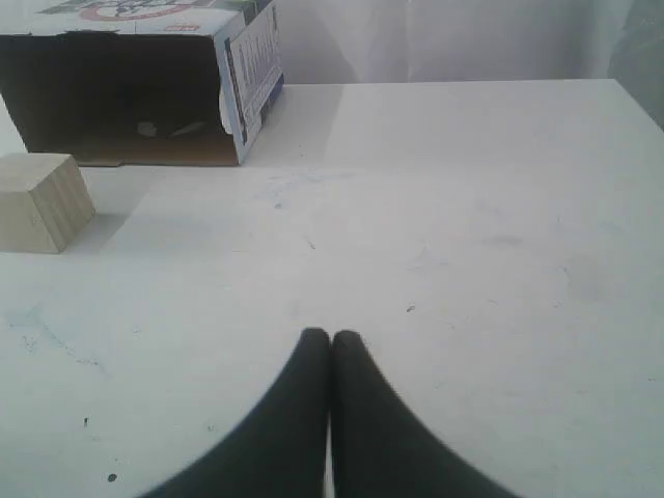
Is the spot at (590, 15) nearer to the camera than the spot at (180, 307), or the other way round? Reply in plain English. The spot at (180, 307).
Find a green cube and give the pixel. I don't see a green cube.
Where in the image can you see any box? (135, 93)
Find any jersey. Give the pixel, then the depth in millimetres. The camera can't see the jersey from here.
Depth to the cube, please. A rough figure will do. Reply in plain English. 402 mm or so.
